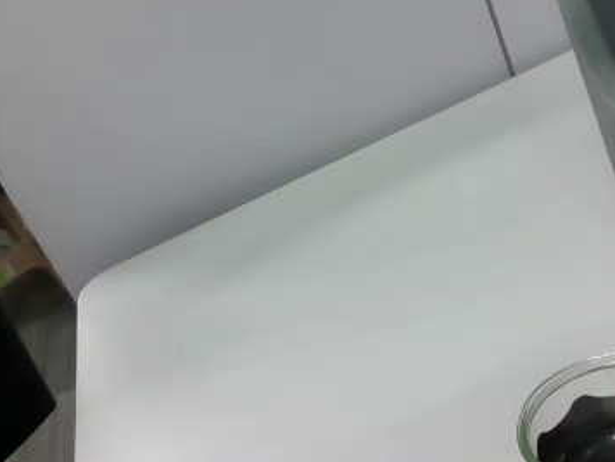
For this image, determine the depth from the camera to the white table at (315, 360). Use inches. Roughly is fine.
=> 23 in.
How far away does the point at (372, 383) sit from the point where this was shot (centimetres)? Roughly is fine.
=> 55 cm.
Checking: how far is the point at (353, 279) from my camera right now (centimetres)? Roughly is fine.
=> 65 cm.
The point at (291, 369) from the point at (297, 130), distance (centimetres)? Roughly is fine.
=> 26 cm.
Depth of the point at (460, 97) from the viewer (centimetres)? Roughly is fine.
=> 81 cm.
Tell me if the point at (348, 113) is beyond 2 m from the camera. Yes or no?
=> No.
